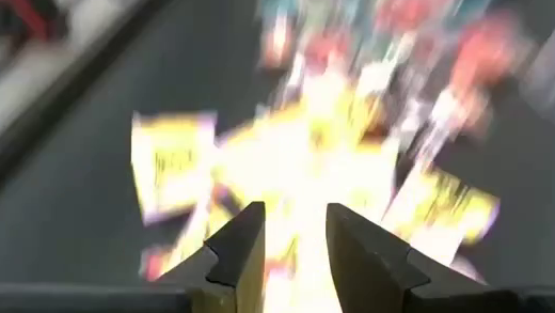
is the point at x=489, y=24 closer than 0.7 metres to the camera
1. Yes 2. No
1
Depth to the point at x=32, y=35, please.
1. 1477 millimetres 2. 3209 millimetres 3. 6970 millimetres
1
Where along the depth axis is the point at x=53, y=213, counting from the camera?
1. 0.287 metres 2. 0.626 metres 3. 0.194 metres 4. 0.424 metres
1
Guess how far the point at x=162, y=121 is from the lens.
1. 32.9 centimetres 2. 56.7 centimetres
1
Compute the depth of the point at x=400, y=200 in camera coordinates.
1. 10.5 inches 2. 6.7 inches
1
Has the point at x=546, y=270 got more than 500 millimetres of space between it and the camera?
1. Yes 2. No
2
